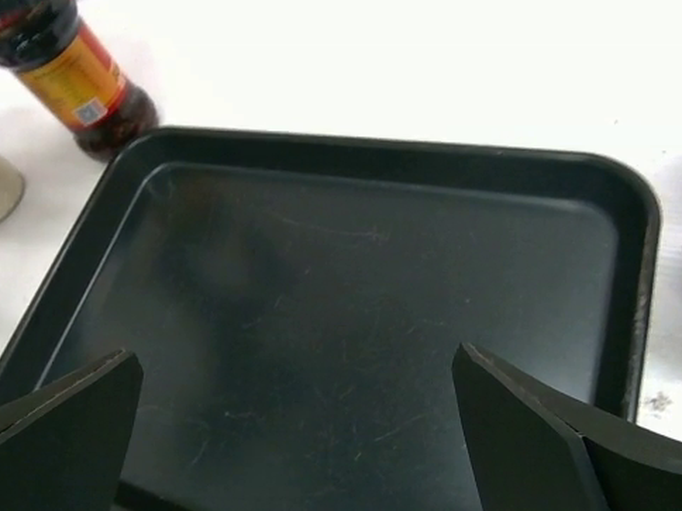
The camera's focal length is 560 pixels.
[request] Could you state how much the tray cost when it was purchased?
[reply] The purchase price of the tray cannot be determined from the photo.
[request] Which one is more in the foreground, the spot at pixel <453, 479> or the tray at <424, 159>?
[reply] Of the tray at <424, 159> and the spot at pixel <453, 479>, the one nearer the lens is the spot at pixel <453, 479>.
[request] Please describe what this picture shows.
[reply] The picture shows an empty, scuffed dark tray on a white surface, with a bottle of dark contents bearing a red and yellow label near its upper-left corner, part of a pale object at the left edge, and two dark gripper fingers in the foreground.
